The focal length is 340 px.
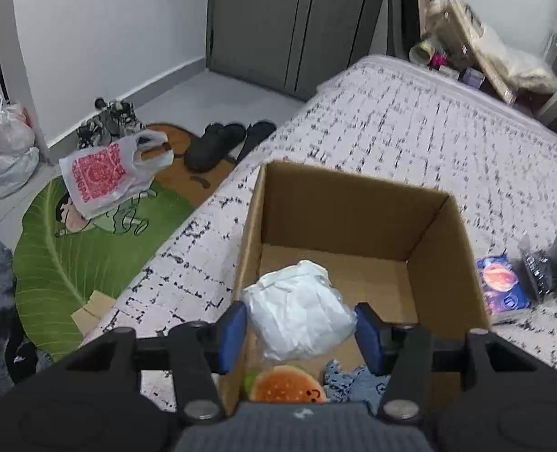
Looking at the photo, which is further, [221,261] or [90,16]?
[90,16]

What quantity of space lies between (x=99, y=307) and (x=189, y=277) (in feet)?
1.903

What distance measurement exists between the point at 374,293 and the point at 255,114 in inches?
46.78

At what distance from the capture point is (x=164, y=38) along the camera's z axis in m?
1.230

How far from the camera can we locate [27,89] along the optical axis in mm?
811

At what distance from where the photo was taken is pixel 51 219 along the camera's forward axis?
86.0cm

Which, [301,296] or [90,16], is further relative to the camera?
[90,16]

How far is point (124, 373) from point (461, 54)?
102.5 centimetres

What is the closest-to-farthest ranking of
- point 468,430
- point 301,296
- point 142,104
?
point 468,430, point 301,296, point 142,104

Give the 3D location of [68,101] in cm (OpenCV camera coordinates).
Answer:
(-74.3, -43.2, 97.6)

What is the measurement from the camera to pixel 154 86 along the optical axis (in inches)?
51.63

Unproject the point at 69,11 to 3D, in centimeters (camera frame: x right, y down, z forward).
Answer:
(-68.4, -68.3, 77.8)

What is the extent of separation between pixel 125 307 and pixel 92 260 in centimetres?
65.4

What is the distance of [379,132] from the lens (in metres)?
0.462

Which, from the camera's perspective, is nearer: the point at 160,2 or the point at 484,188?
the point at 484,188

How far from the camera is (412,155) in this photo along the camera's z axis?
0.439 meters

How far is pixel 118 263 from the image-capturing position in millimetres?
800

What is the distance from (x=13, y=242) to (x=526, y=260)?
1177 mm

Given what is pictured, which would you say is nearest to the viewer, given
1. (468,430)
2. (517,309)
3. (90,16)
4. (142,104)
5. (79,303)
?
(468,430)

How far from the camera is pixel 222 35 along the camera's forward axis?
142.5 centimetres

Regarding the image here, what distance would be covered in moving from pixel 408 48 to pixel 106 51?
1.017 metres

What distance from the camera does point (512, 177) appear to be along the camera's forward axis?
0.448m

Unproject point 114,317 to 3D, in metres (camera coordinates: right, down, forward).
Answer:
(-0.132, 0.072, 0.245)
